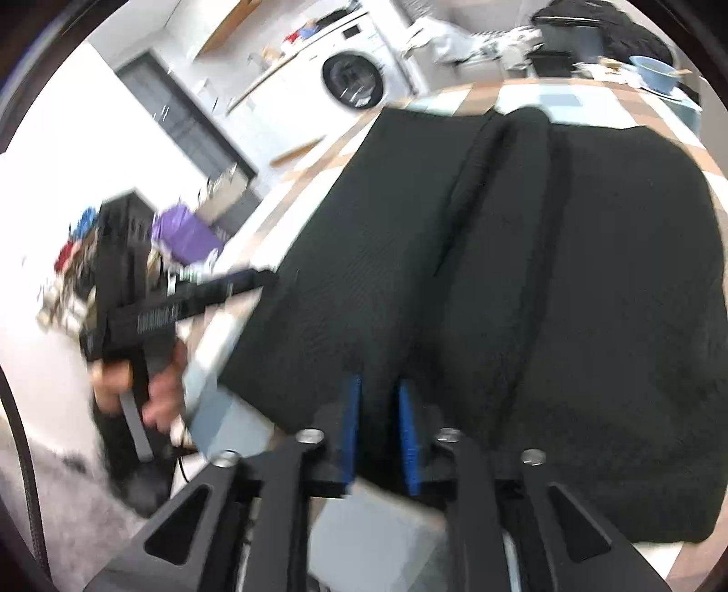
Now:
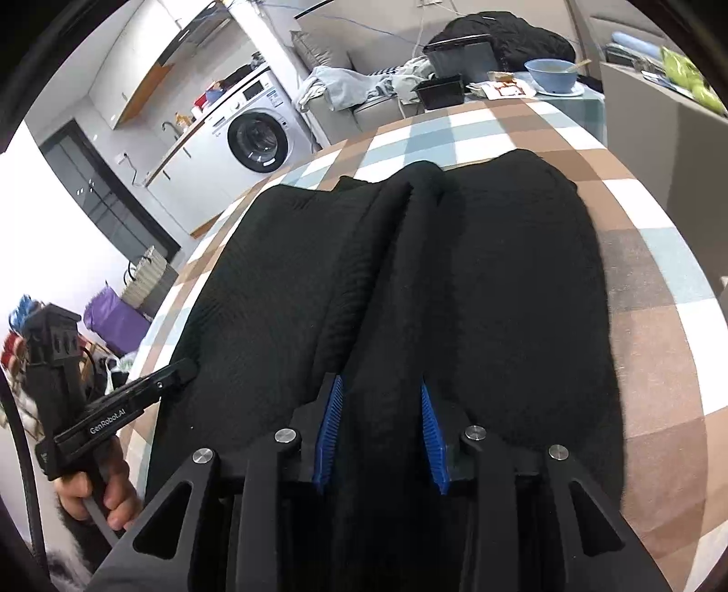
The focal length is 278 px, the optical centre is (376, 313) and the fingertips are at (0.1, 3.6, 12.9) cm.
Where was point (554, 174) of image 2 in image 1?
[681, 154]
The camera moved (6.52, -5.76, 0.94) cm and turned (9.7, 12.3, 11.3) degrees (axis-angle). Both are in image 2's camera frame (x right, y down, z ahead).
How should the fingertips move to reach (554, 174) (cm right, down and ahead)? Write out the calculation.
In image 1: (681, 154)
Lens distortion: too large to triangulate
Depth ≈ 17.4 cm
Right of the camera ≈ 14.8 cm
Down from the camera ≈ -11.6 cm
Offset = (right, down, depth) - fingertips = (14.8, -11.6, 17.4) - (0.1, 3.6, 12.9) = (14.7, -15.2, 4.5) cm
Between the fingers? no
